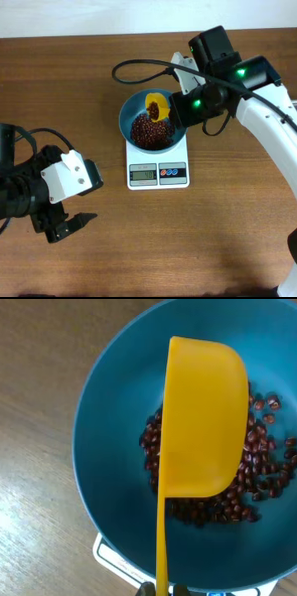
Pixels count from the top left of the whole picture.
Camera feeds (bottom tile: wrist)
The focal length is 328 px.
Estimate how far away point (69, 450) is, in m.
0.33
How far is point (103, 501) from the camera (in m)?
0.22
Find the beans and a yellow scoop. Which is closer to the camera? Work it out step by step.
Beans: at (267, 465), depth ≈ 22.8 cm
Yellow scoop: at (202, 420), depth ≈ 12.2 cm
Comparison: 12.2 < 22.8
Closer to the camera: yellow scoop
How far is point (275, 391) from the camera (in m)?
0.22
